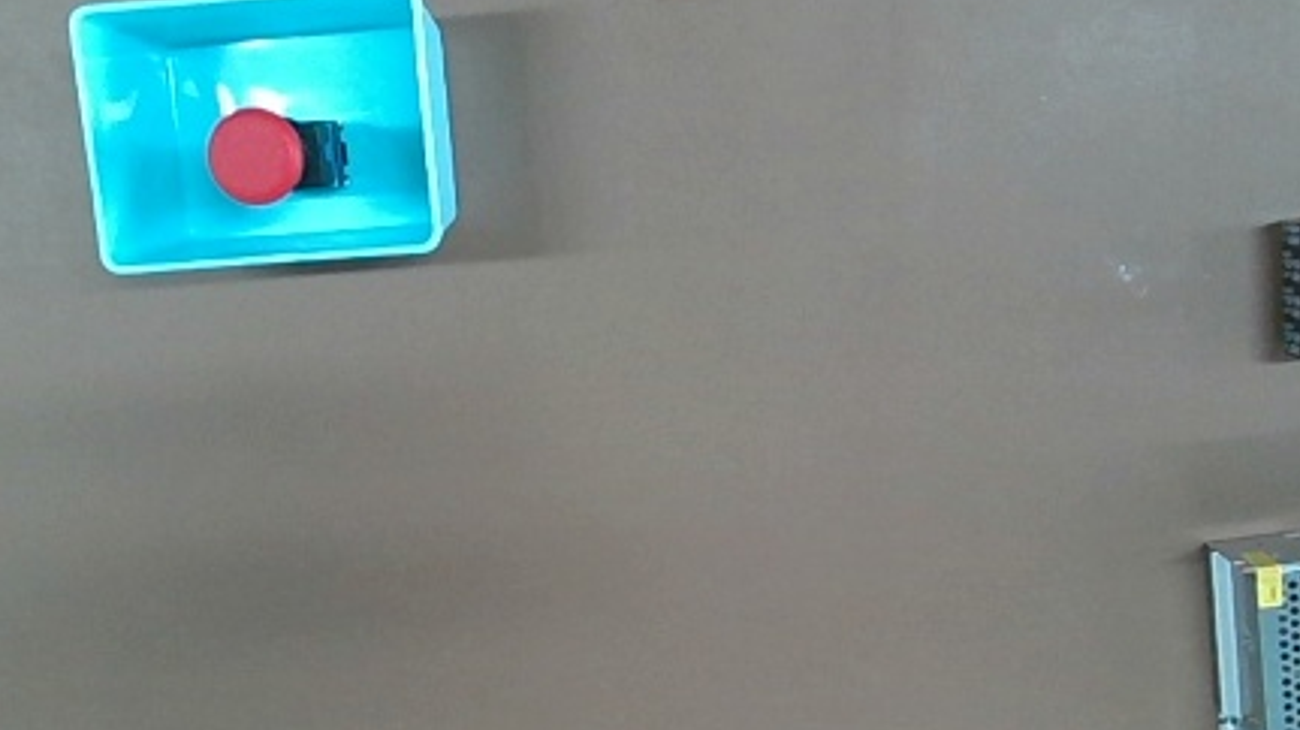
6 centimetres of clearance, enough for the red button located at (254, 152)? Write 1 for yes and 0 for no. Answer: 1
